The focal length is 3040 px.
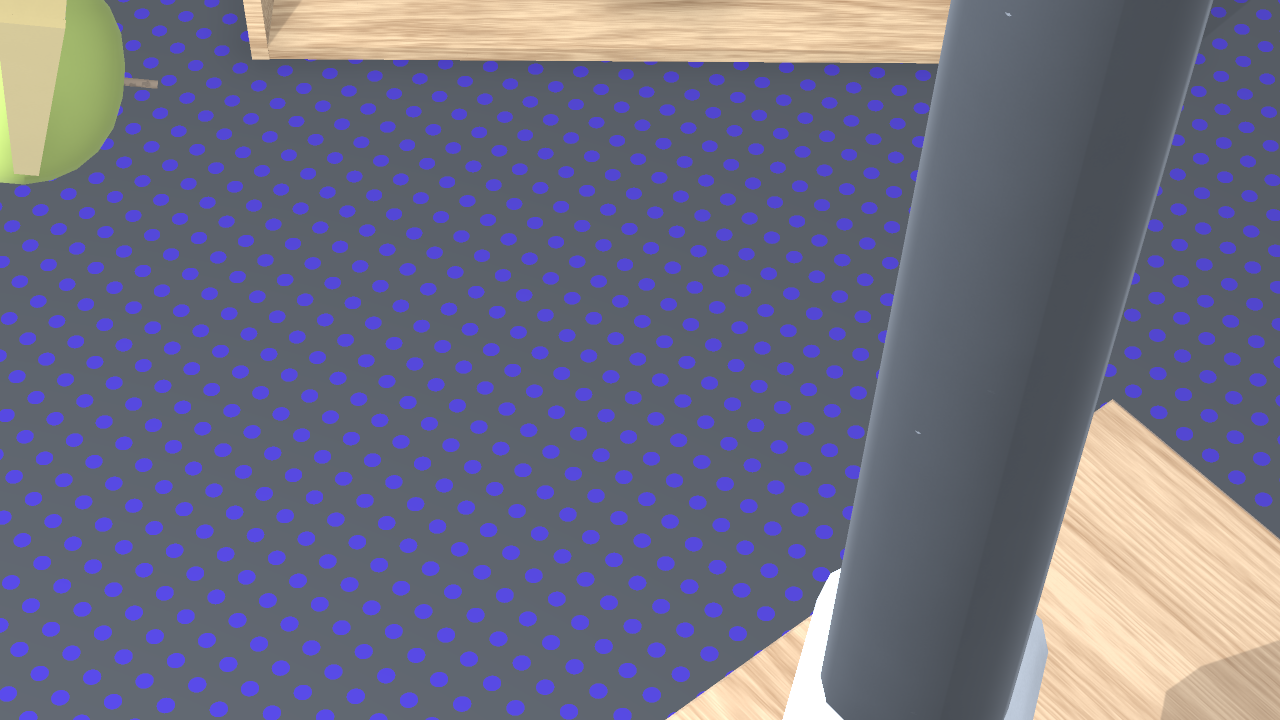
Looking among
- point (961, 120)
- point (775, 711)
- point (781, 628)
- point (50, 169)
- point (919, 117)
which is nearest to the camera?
point (961, 120)

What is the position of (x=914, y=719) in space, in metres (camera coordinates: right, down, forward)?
(0.090, 0.118, 1.002)

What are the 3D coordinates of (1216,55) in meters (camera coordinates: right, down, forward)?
(0.432, -0.228, 2.281)

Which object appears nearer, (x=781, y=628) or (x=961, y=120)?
(x=961, y=120)

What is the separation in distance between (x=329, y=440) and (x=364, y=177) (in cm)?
24.1

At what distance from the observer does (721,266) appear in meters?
2.154

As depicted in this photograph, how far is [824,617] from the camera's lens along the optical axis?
1072 millimetres

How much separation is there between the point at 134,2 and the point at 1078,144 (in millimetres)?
1643

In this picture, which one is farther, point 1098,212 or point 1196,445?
point 1196,445

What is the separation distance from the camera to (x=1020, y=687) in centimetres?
105.5

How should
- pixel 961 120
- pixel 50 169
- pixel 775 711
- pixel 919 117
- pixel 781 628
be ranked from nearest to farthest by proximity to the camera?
pixel 961 120 < pixel 50 169 < pixel 775 711 < pixel 781 628 < pixel 919 117

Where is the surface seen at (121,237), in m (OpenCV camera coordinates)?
(-0.371, -0.088, 2.178)

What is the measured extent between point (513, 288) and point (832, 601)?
1.089 meters

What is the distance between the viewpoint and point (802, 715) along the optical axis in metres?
1.044

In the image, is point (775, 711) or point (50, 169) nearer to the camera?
point (50, 169)

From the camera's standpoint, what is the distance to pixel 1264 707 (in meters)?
1.205

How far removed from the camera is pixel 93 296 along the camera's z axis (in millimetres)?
2143

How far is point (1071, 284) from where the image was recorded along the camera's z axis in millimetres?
825

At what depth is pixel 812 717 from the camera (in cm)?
103.7

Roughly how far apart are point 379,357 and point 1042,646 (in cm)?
108.1

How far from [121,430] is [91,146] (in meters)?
1.176

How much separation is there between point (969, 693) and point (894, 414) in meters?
0.134

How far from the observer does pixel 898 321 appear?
879 millimetres
